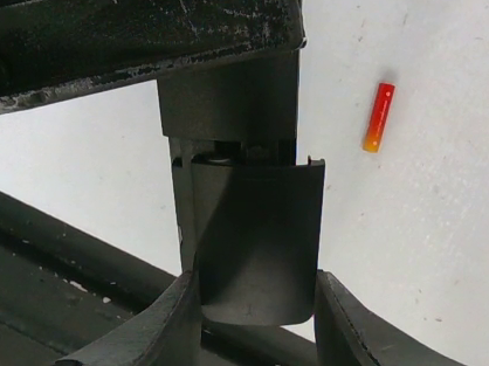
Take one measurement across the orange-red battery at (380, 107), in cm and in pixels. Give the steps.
Real span ≈ 4.3 cm
Edges: (369, 152), (387, 83)
Span in pixels = √((387 - 369)² + (152 - 83)²) = 71 px
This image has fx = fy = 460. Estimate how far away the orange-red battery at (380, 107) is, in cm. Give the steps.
Depth = focal length × real span / span in pixels = 460 × 4.3 / 71 = 27.9 cm
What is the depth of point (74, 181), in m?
0.339
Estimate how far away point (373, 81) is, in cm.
29.0
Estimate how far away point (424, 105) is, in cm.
28.8
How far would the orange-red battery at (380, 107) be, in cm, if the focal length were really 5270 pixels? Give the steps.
Depth = focal length × real span / span in pixels = 5270 × 4.3 / 71 = 319.2 cm
